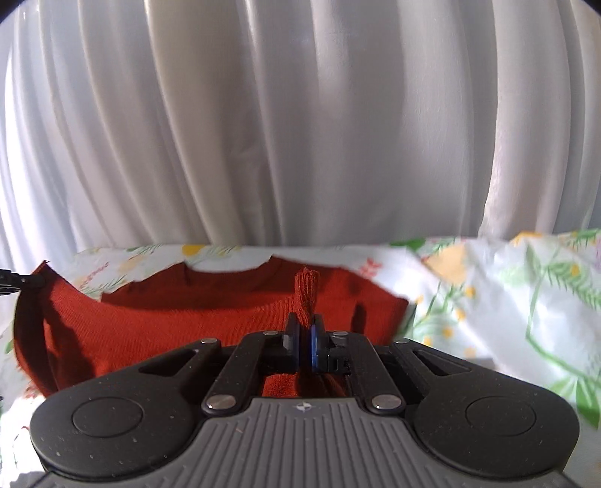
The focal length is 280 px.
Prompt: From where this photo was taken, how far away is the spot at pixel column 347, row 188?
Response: 43.6 centimeters.

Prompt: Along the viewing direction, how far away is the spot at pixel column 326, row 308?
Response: 30.8 centimeters.

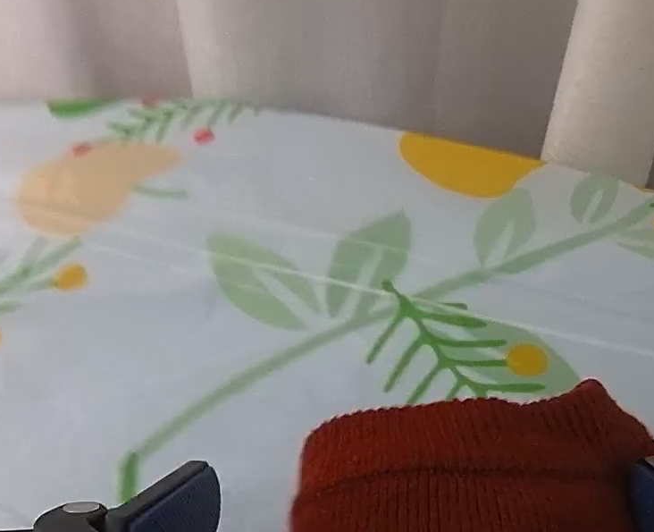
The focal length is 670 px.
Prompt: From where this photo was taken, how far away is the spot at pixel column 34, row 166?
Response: 30.6 centimeters.

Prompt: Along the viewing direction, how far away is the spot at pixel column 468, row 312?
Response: 21.8 centimeters.

